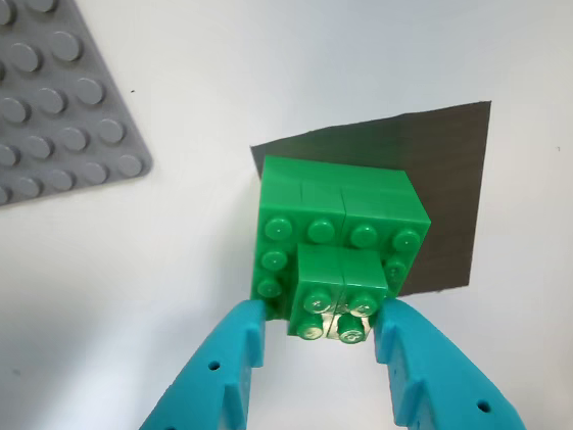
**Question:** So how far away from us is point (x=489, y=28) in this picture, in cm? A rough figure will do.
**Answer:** I'd say 7cm.

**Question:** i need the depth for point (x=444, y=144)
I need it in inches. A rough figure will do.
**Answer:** Roughly 3in.

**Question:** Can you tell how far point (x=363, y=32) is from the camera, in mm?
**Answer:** About 66mm.

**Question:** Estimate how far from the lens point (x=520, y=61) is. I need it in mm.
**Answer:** It's roughly 70mm from the lens.

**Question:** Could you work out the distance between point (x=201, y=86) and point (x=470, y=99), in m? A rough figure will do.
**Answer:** Somewhere around 0.05m.

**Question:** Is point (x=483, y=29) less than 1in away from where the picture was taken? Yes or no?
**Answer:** No

